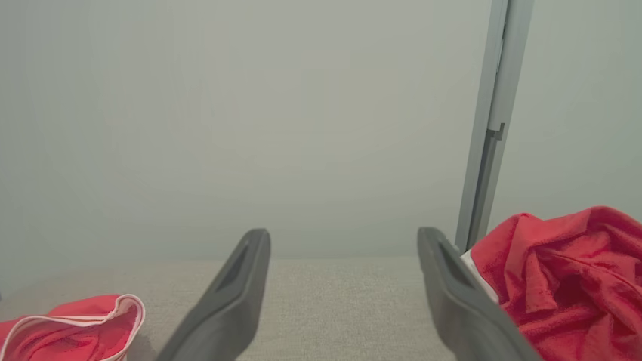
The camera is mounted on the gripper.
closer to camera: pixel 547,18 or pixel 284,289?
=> Pixel 284,289
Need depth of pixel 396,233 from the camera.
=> 75 centimetres
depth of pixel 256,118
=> 67 centimetres
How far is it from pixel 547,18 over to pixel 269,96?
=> 50 centimetres
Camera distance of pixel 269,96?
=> 65 centimetres
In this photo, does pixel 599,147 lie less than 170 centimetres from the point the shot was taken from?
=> Yes
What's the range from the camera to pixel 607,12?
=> 63 centimetres
